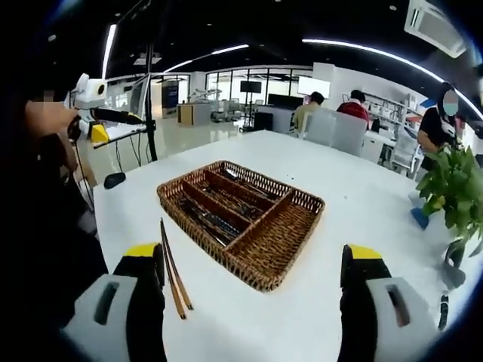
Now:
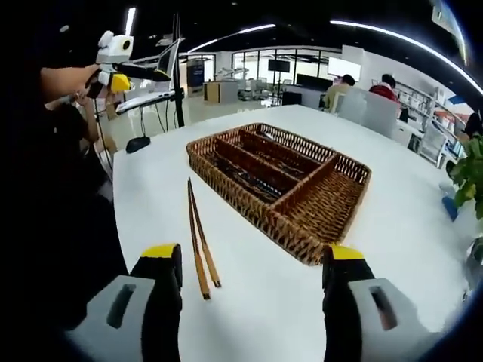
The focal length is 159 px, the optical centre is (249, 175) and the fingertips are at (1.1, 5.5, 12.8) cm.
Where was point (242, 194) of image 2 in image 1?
[203, 237]
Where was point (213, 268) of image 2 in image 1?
[186, 296]
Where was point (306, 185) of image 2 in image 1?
[259, 224]
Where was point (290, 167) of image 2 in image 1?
[249, 204]
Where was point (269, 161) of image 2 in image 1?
[228, 202]
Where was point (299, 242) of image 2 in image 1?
[249, 275]
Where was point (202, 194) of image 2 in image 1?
[173, 233]
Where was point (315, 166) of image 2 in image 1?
[270, 205]
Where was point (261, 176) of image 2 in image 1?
[222, 215]
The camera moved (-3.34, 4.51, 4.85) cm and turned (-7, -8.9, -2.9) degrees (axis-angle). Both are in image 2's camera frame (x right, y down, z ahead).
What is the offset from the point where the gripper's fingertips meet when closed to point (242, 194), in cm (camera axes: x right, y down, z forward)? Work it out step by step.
In image 1: (203, 237)
Lens distortion: too large to triangulate
Estimated depth ≈ 22.5 cm
Right of the camera = (x − centre x) × depth / focal length = (242 − 249) × 22.5 / 159 = -1.0 cm
Down from the camera = (y − centre y) × depth / focal length = (194 − 175) × 22.5 / 159 = 2.7 cm
From the fingertips = (right, down, depth) − fingertips = (-1.0, 2.7, 22.5) − (1.1, 5.5, 12.8) = (-2.1, -2.8, 9.7) cm
Would the fingertips close on that exact spot? no
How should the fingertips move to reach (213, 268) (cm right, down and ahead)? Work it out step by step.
In image 1: (186, 296)
Lens distortion: too large to triangulate
Estimated depth ≈ 17.1 cm
Right of the camera ≈ -4.5 cm
Down from the camera ≈ 11.7 cm
From the fingertips = (right, down, depth) − fingertips = (-4.5, 11.7, 17.1) − (1.1, 5.5, 12.8) = (-5.6, 6.2, 4.3) cm
Would the fingertips close on that exact spot? no
